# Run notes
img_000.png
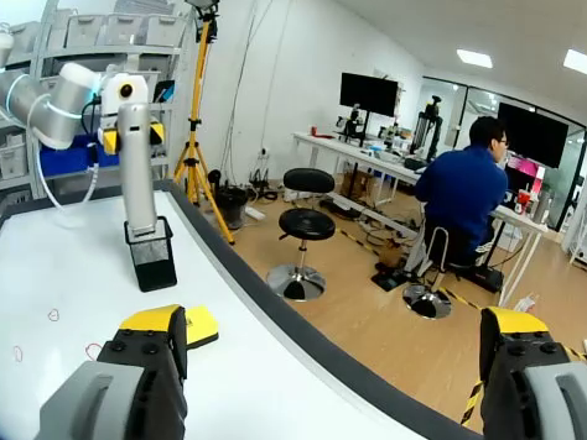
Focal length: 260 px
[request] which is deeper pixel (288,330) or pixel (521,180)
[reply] pixel (521,180)
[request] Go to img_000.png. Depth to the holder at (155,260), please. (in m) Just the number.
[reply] 0.4
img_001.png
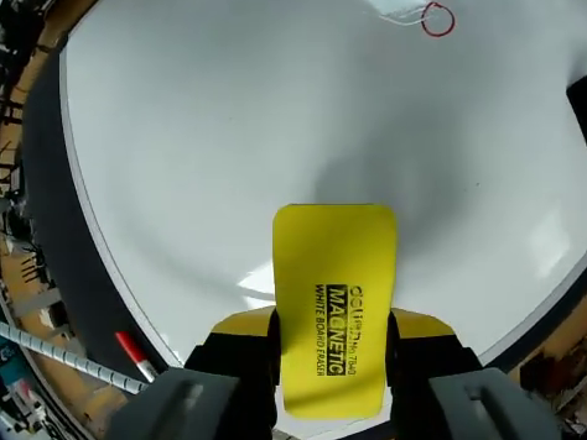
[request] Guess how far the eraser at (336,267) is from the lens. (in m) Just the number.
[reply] 0.1
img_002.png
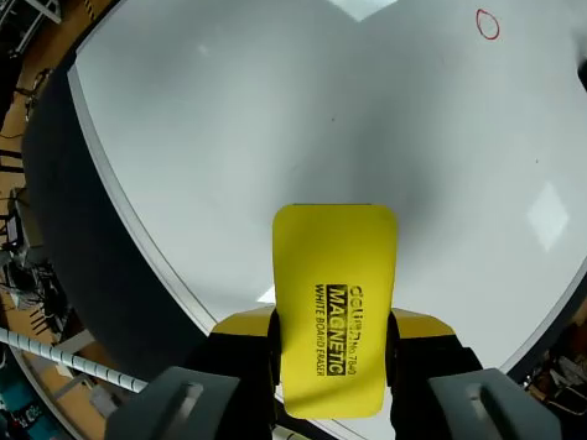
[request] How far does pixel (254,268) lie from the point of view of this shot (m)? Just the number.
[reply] 0.2
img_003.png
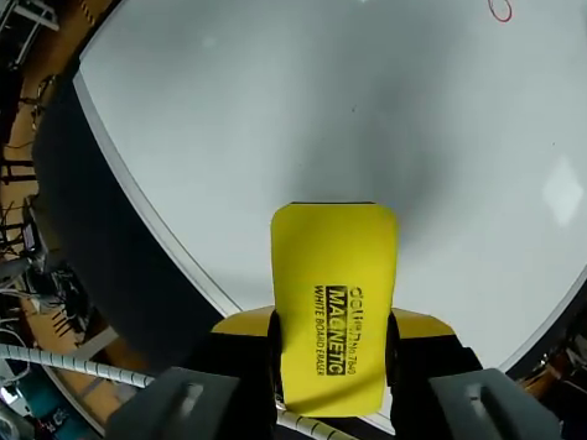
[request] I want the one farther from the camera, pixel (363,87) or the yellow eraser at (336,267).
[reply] pixel (363,87)
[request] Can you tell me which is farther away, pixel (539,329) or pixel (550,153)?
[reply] pixel (539,329)
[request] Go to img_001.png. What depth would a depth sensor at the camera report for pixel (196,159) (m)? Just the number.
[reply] 0.2
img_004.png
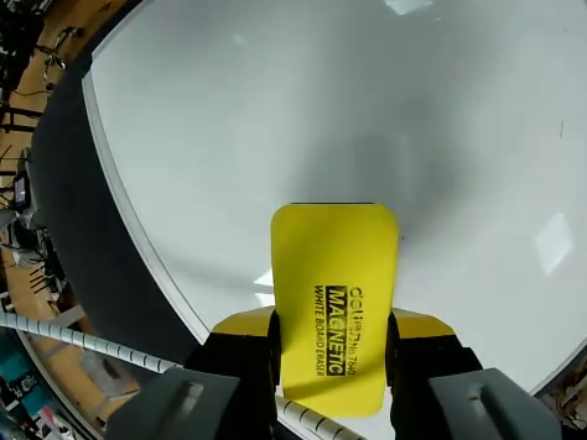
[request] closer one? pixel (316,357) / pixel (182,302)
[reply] pixel (316,357)
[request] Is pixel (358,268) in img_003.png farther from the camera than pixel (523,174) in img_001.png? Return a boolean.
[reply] False
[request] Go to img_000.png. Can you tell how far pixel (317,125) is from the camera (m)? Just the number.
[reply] 3.4
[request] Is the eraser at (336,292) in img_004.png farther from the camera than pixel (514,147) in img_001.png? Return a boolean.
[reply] False
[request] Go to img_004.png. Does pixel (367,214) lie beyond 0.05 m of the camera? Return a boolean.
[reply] True
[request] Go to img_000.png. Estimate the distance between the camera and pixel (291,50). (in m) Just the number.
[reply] 2.6
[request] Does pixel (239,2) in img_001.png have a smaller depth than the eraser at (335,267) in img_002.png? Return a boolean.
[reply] False
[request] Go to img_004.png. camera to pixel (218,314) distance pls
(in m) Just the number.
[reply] 0.2
